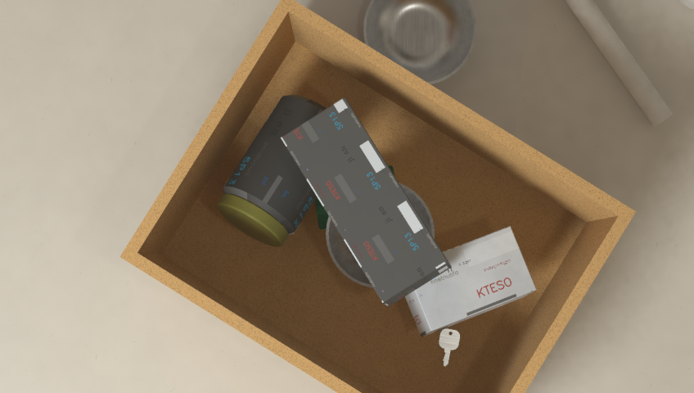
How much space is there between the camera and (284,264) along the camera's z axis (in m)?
1.84

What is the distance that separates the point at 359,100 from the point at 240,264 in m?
0.22

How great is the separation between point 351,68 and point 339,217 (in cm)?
20.5

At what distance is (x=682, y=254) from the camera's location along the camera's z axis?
6.063ft

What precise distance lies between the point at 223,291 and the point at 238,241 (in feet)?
0.18

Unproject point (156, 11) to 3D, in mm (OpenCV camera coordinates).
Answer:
(-210, -204, 1860)

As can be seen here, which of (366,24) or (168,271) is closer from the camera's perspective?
(168,271)

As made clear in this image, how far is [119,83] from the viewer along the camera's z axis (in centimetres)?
185.6

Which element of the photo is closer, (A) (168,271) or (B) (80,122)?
(A) (168,271)

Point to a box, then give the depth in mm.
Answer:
(472,282), 1710 mm

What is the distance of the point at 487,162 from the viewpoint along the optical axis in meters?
1.85

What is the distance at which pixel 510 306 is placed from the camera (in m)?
1.84

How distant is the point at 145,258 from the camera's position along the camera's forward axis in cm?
162.8

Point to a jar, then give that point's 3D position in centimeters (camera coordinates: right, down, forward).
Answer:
(271, 178), at (-7.8, -1.8, 173.0)

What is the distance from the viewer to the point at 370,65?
165.9 centimetres

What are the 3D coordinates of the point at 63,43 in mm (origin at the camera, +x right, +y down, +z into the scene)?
(-312, -168, 1858)

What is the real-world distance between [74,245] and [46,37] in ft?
0.76

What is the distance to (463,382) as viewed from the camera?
6.034ft
